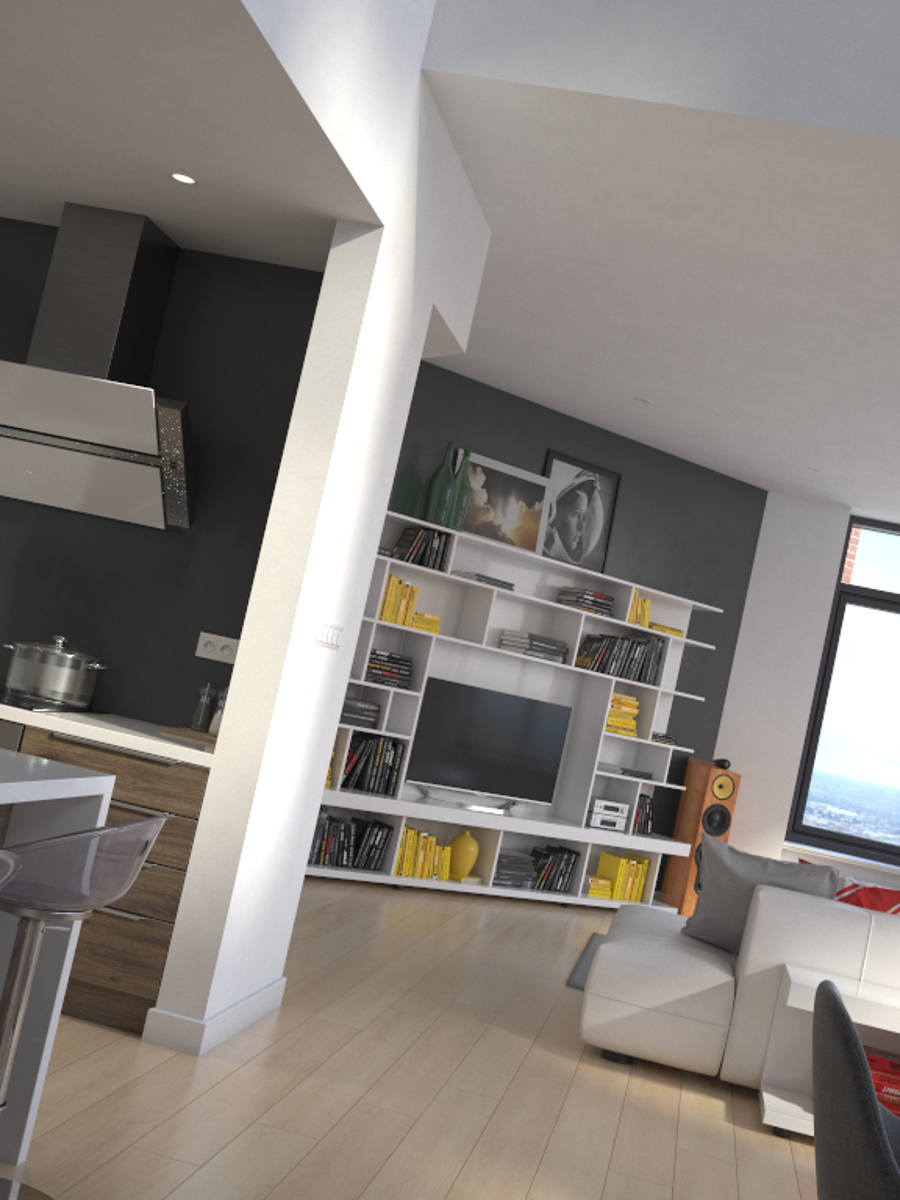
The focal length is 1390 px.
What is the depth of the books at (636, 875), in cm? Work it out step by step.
Endpoints: (638, 857), (634, 902)
Real size ~ 29.6 cm
Apparent size = sqrt((638 - 634)**2 + (902 - 857)**2) = 45 px
Depth = focal length * real size / apparent size = 1390 * 29.6 / 45 = 914.3 cm
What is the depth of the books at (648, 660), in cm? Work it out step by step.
Endpoints: (653, 635), (640, 682)
Real size ~ 31.8 cm
Apparent size = sqrt((653 - 640)**2 + (682 - 635)**2) = 49 px
Depth = focal length * real size / apparent size = 1390 * 31.8 / 49 = 902.1 cm
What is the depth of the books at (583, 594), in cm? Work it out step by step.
Endpoints: (558, 592), (614, 597)
Real size ~ 35.6 cm
Apparent size = sqrt((614 - 558)**2 + (597 - 592)**2) = 56 px
Depth = focal length * real size / apparent size = 1390 * 35.6 / 56 = 883.6 cm
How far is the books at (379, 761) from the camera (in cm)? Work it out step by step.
Endpoints: (376, 735), (376, 794)
Real size ~ 33.9 cm
Apparent size = 794 - 735 = 59 px
Depth = focal length * real size / apparent size = 1390 * 33.9 / 59 = 798.7 cm
